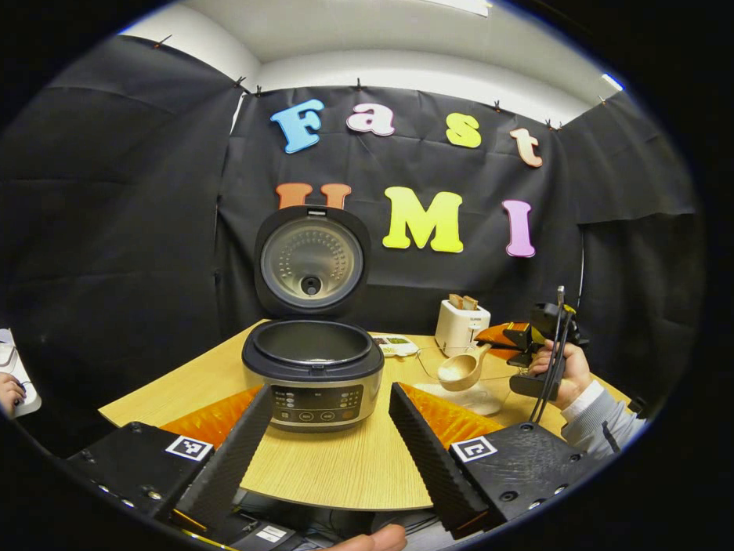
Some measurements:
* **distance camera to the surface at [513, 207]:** 95 centimetres.
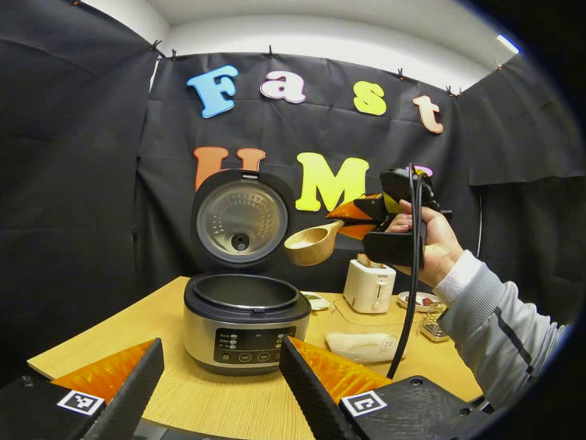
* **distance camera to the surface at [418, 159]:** 111 centimetres.
